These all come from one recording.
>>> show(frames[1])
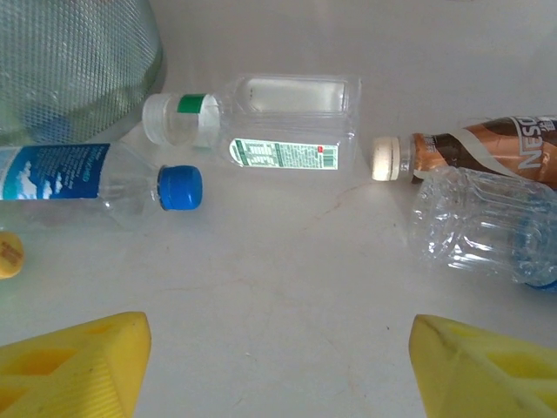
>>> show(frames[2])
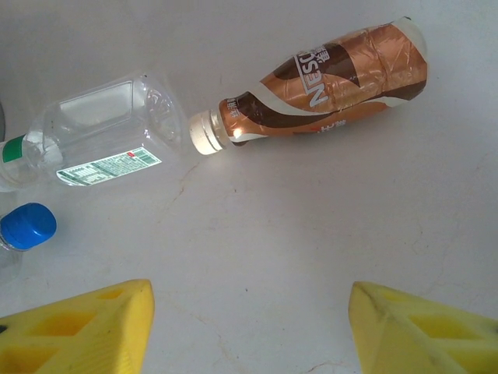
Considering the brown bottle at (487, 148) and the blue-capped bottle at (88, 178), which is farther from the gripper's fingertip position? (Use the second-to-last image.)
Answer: brown bottle
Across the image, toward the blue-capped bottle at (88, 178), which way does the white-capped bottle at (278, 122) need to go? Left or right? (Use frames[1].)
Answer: left
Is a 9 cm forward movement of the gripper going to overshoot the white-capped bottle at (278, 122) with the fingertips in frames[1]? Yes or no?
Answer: no
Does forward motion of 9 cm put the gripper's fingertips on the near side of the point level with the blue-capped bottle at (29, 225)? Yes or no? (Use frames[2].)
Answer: yes
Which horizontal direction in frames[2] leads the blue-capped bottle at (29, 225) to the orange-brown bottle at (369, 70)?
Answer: right
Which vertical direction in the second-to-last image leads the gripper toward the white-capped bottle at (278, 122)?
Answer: up
